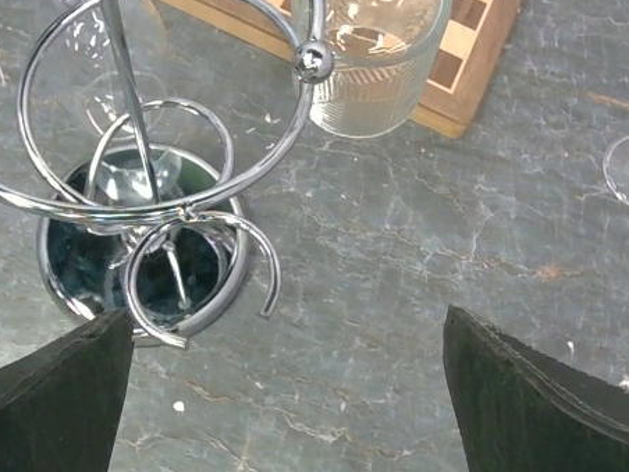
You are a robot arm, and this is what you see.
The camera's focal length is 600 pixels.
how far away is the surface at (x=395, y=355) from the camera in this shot 0.429m.
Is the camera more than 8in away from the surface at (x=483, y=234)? Yep.
